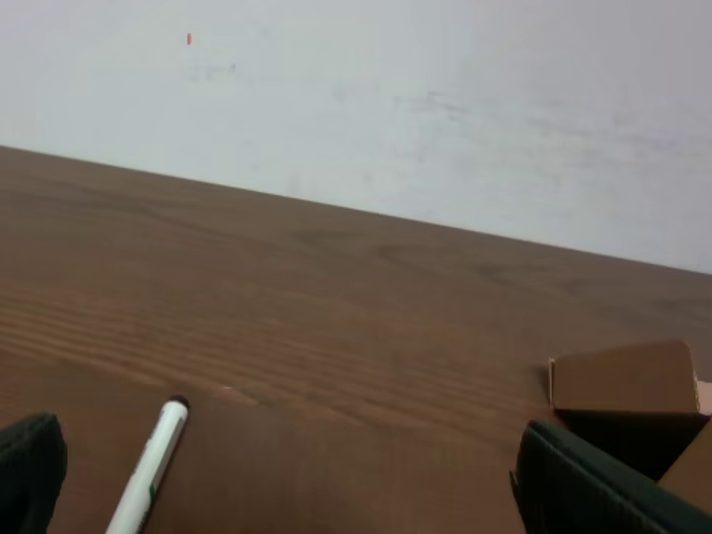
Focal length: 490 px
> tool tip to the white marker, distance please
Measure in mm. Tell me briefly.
The gap is 184 millimeters.
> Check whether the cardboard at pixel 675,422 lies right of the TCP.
yes
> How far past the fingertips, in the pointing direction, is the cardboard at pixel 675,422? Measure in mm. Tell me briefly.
The cardboard at pixel 675,422: 129 millimeters.
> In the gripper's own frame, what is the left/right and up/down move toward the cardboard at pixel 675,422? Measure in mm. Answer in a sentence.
The gripper should go 213 millimeters to the right and 117 millimeters down.
